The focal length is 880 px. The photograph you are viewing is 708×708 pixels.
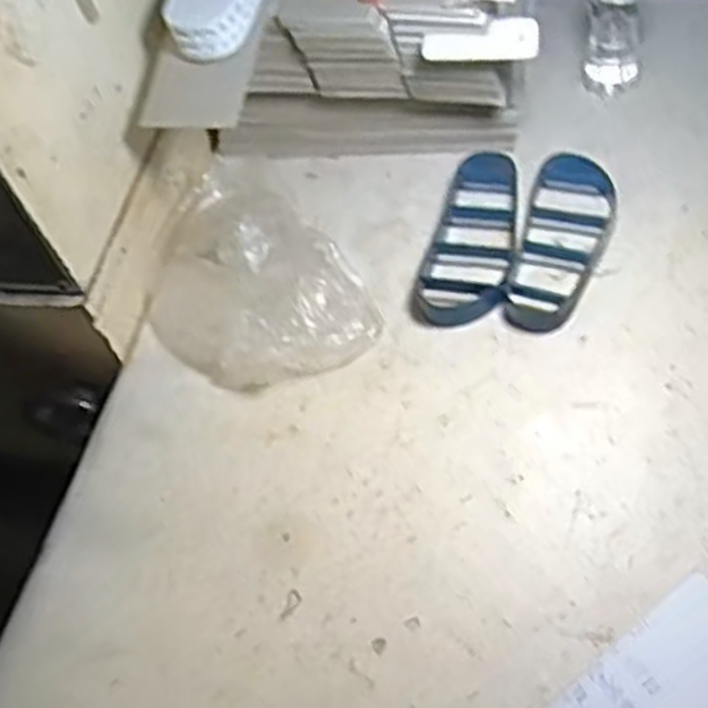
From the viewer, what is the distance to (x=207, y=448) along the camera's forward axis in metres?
0.791

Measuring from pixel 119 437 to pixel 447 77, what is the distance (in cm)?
46.5

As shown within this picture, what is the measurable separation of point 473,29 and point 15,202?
1.411ft

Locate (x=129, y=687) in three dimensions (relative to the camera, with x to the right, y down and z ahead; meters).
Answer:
(-0.166, 0.252, 0.677)

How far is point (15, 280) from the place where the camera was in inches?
30.88

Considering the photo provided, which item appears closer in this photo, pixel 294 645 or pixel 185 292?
pixel 294 645

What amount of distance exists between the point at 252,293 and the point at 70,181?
18.3 centimetres

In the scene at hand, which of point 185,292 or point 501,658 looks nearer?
point 501,658

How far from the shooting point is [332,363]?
2.702 ft

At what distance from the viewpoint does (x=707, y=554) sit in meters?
0.659

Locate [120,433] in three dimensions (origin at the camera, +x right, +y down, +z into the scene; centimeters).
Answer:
(-20.8, 7.4, 83.1)

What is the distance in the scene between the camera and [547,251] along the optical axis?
2.814 ft

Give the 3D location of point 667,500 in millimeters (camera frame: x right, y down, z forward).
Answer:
(258, 120, 693)

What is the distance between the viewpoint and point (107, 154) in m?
0.827

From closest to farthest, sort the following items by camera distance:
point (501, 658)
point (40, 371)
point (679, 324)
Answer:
point (501, 658), point (679, 324), point (40, 371)

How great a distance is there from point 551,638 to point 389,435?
224 mm

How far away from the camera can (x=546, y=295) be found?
81.6 centimetres

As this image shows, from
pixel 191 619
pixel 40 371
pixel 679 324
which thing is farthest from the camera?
pixel 40 371

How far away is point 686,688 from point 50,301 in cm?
60.1

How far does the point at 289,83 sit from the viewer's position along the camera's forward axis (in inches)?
36.31

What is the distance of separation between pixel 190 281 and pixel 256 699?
422 mm

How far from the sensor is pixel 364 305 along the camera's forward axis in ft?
2.802

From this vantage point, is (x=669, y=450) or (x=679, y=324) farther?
(x=679, y=324)
